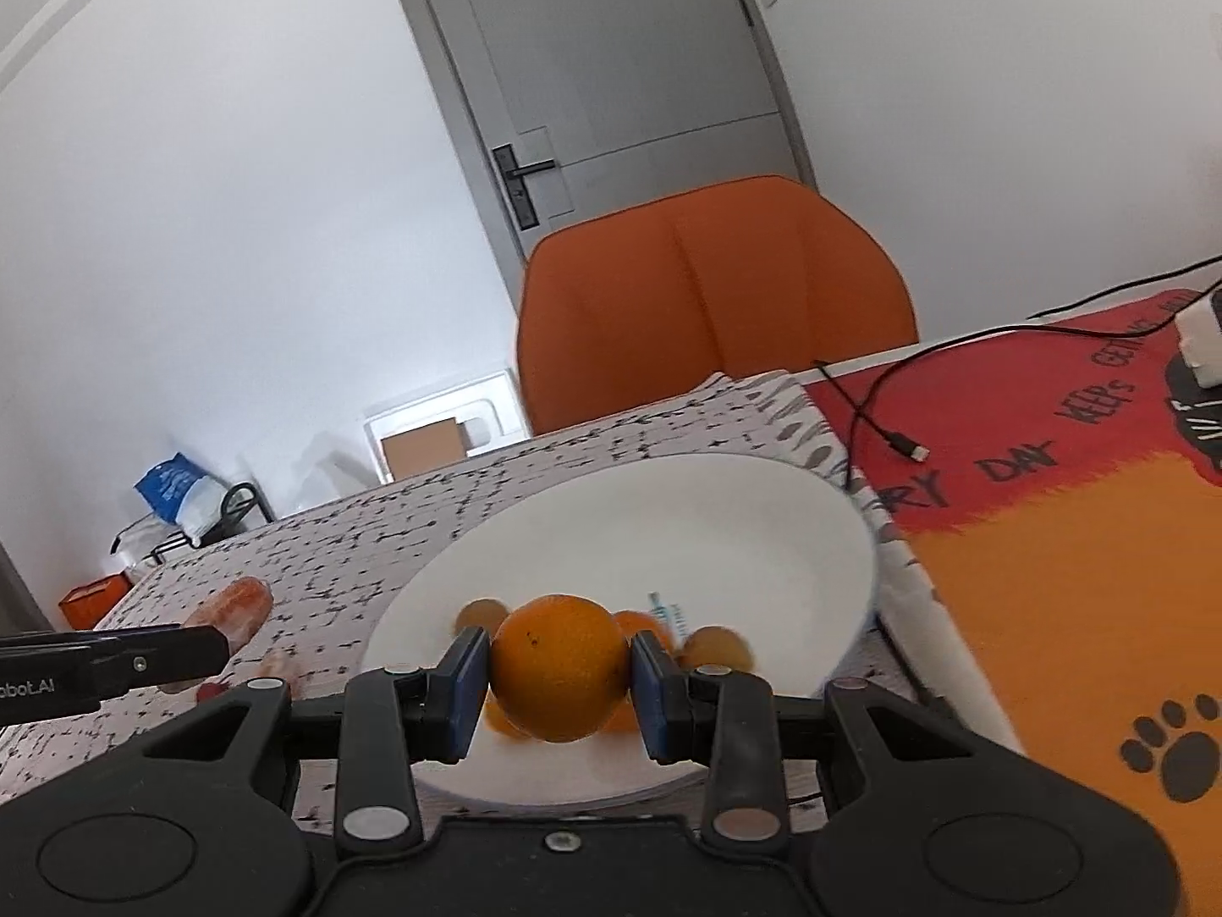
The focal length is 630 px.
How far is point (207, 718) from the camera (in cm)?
7.5
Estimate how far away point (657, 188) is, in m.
1.525
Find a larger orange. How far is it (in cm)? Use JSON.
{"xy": [561, 651], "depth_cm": 12.3}
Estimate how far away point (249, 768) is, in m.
0.064
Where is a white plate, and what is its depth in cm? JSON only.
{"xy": [758, 548], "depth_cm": 26.5}
